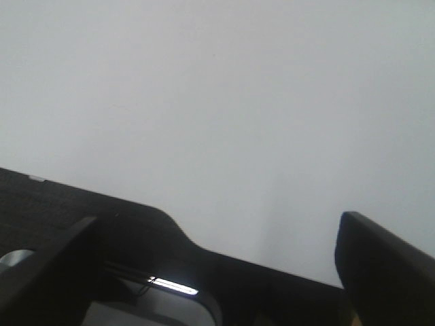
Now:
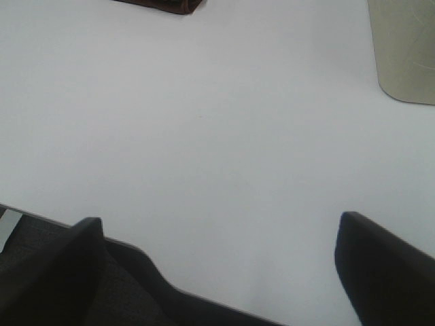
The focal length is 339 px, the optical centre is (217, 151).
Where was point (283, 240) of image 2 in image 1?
[319, 193]
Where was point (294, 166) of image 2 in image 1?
[333, 106]
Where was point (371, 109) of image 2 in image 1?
[433, 21]
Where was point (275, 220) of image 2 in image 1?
[311, 171]
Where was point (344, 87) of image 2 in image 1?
out of view
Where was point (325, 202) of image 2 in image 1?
[369, 147]
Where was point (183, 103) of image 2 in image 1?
[198, 35]
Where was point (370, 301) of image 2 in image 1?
on the gripper
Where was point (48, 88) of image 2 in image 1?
[44, 31]
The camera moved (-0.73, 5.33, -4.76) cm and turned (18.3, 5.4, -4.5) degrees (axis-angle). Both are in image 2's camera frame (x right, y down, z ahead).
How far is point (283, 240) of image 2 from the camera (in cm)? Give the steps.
In image 1: (319, 193)
Lens distortion: small
With the camera's turn undone = (319, 193) rotated by (-18.3, -5.4, 4.5) degrees = (285, 317)
Shift in y = 317 − 240 = 77 px
Pixels from centre = 317 − 151 = 166 px
Depth = (focal length × move down − pixels from centre × move ahead) ÷ shift = (339 × 5.33 − 166 × (-4.76)) ÷ 77 = (1806.87 − (-790.16)) ÷ 77 = 2597.03 ÷ 77 = 33.7 cm
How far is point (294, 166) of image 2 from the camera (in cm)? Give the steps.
In image 1: (333, 106)
Lens distortion: small
With the camera's turn undone = (333, 106) rotated by (-18.3, -5.4, 4.5) degrees = (298, 223)
Shift in y = 223 − 166 = 57 px
Pixels from centre = 223 − 151 = 72 px
Depth = (focal length × move down − pixels from centre × move ahead) ÷ shift = (339 × 5.33 − 72 × (-4.76)) ÷ 57 = (1806.87 − (-342.72)) ÷ 57 = 2149.59 ÷ 57 = 37.7 cm
